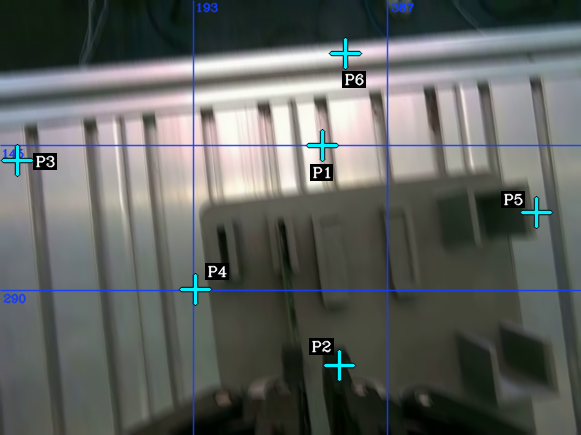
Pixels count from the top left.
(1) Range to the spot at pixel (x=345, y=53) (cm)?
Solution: 25.4 centimetres
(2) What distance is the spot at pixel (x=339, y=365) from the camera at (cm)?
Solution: 13.7 centimetres
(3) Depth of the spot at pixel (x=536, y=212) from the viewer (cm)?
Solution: 25.6 centimetres
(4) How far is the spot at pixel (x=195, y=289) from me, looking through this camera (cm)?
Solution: 24.3 centimetres
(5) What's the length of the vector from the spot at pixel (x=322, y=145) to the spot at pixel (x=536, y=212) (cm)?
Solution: 16.1 centimetres
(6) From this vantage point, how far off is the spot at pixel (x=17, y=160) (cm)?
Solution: 24.2 centimetres
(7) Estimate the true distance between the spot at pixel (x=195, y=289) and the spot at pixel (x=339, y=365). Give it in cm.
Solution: 13.4 centimetres
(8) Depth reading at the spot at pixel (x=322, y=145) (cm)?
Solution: 25.3 centimetres
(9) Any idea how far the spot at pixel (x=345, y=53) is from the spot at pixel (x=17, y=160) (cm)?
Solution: 23.8 centimetres
